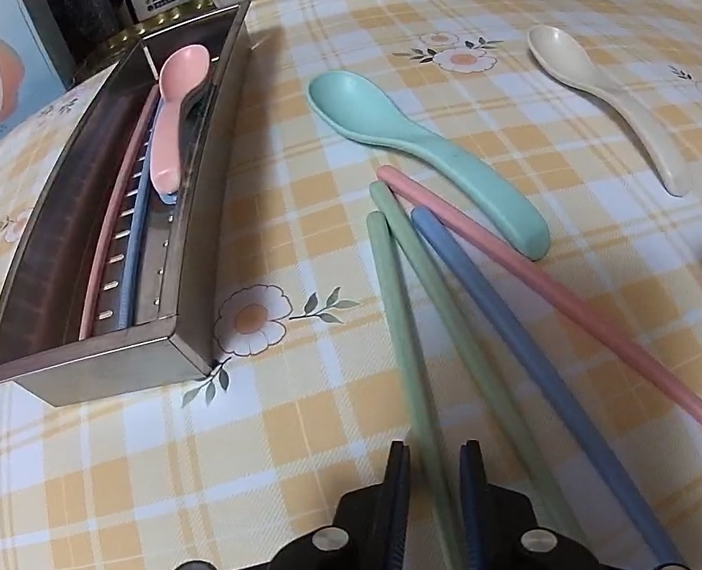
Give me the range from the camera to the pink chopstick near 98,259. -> approximately 0.195 metres
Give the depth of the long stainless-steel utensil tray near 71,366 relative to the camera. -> approximately 0.123 metres
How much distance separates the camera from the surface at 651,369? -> approximately 0.124 metres
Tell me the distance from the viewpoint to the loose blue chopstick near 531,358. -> approximately 0.134 metres
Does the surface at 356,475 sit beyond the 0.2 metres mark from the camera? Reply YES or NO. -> NO
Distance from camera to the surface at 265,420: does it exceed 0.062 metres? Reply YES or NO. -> YES
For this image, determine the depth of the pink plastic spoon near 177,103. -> approximately 0.225 metres
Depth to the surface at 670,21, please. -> approximately 0.302 metres
